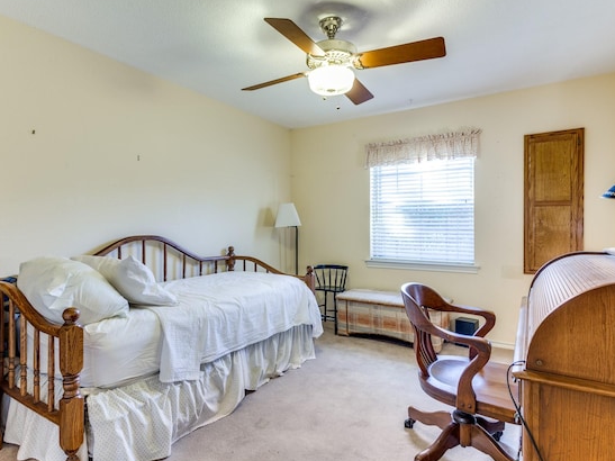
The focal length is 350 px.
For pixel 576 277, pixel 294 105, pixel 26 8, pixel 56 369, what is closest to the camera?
pixel 576 277

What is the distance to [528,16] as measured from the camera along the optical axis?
87.6 inches

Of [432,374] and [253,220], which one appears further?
[253,220]

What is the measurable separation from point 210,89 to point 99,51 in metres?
1.00

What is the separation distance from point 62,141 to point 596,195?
4.32 m

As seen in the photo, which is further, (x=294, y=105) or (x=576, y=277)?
(x=294, y=105)

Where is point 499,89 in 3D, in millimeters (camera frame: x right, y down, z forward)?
(1828, -1344, 3426)

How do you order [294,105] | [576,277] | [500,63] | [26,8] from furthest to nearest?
1. [294,105]
2. [500,63]
3. [26,8]
4. [576,277]

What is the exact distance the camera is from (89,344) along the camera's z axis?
5.46 feet

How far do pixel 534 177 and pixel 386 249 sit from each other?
5.35ft

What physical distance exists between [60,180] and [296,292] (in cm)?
201

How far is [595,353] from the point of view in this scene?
2.79 ft

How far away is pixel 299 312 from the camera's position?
3.15 m

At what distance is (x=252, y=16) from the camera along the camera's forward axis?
7.16 feet

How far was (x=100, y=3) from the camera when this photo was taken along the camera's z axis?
206cm

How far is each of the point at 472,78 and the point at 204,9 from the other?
7.61 ft

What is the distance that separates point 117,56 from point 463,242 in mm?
3614

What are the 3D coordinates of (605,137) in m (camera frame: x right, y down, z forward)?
(2.54, -0.79, 3.10)

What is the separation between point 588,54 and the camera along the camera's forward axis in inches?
108

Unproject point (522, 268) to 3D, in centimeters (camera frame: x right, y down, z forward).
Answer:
(205, 36, 345)

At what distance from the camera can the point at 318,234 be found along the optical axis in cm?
466

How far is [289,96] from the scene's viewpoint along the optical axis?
3.56 meters

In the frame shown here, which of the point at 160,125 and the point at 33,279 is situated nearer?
the point at 33,279
